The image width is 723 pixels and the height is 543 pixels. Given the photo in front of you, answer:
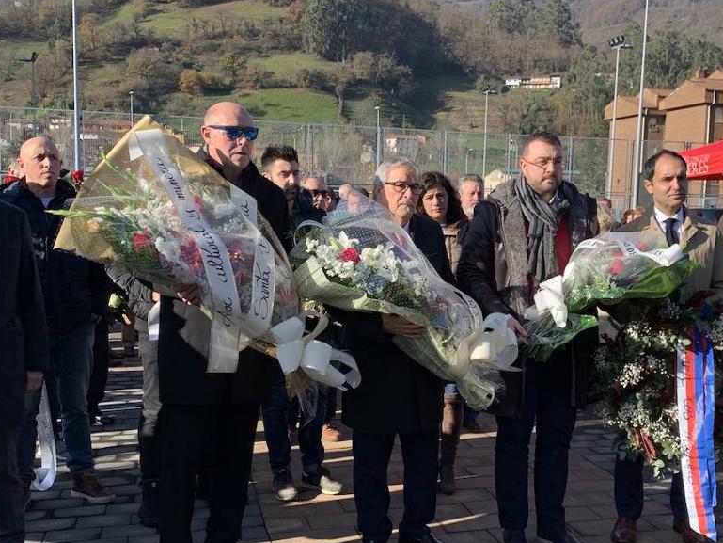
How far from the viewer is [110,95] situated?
81.4 m

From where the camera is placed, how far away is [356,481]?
4.13 m

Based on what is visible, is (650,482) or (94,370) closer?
(650,482)

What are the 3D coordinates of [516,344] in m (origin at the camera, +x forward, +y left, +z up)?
(3.89, -0.70, -0.33)

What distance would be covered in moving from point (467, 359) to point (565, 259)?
31.4 inches

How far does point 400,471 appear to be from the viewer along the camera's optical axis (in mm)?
5692

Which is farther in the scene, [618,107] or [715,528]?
[618,107]

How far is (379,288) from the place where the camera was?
3644 millimetres

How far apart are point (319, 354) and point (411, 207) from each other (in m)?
1.05

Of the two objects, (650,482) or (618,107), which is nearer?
(650,482)

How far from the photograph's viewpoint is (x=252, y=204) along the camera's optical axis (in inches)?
145

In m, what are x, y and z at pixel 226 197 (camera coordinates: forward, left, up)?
(3.61, 0.55, 0.30)

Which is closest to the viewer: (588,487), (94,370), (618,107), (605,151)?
(588,487)

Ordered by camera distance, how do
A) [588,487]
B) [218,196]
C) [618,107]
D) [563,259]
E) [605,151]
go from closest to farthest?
[218,196] < [563,259] < [588,487] < [605,151] < [618,107]

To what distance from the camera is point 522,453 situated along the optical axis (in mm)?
4227

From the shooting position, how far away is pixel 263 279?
3.54 metres

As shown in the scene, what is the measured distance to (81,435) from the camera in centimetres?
531

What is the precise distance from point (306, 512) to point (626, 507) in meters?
1.75

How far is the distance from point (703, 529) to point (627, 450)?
51cm

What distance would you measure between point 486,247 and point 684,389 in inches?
46.5

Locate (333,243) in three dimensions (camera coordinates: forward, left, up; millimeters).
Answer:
(3714, 117, 120)

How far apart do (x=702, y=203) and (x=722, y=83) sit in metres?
31.9

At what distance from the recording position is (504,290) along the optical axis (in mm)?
4239
